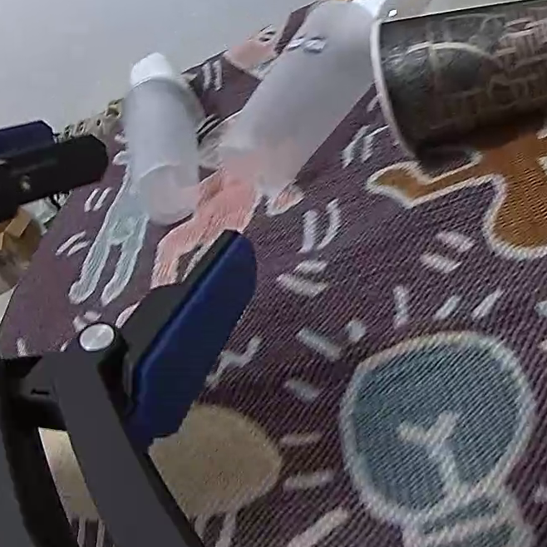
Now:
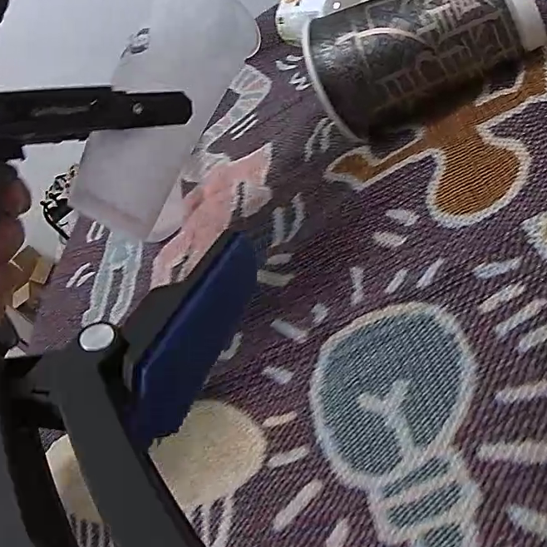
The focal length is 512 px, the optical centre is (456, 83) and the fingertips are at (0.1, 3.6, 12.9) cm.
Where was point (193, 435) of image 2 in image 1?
[194, 442]
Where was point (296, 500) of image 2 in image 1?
[315, 527]
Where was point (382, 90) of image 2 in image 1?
[448, 106]
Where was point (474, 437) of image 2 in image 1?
[530, 478]
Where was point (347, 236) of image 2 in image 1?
[392, 253]
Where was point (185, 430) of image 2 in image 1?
[185, 434]
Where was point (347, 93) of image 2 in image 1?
[411, 104]
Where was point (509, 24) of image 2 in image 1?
out of view
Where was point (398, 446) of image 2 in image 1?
[442, 482]
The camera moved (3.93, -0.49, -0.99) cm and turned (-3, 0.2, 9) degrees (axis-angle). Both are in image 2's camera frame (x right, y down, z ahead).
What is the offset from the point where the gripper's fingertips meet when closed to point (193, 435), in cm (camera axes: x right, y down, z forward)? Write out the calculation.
Match in image 1: (194, 442)
Lens distortion: too large to triangulate
Estimated depth ≈ 19.8 cm
Right of the camera ≈ -14.1 cm
Down from the camera ≈ 18.8 cm
From the fingertips = (right, down, depth) − fingertips = (-14.1, 18.8, 19.8) − (0.1, 3.6, 12.9) = (-14.2, 15.2, 6.9) cm
Would the fingertips close on that exact spot? no
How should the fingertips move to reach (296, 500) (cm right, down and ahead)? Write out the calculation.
Match in image 1: (315, 527)
Lens distortion: too large to triangulate
Estimated depth ≈ 15.4 cm
Right of the camera ≈ -6.7 cm
Down from the camera ≈ 17.6 cm
From the fingertips = (right, down, depth) − fingertips = (-6.7, 17.6, 15.4) − (0.1, 3.6, 12.9) = (-6.8, 14.0, 2.5) cm
Would the fingertips close on that exact spot? no
